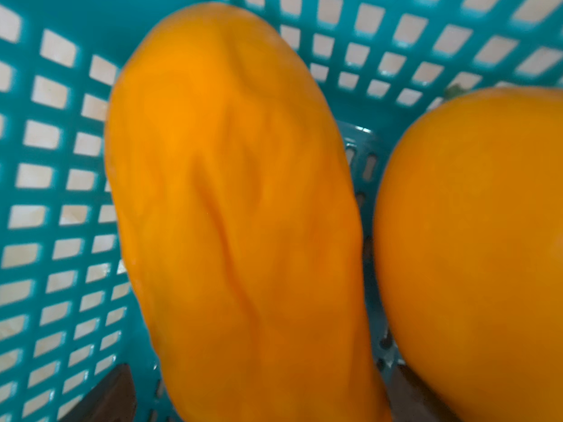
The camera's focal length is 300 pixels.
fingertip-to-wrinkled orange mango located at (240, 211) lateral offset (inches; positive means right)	-0.2
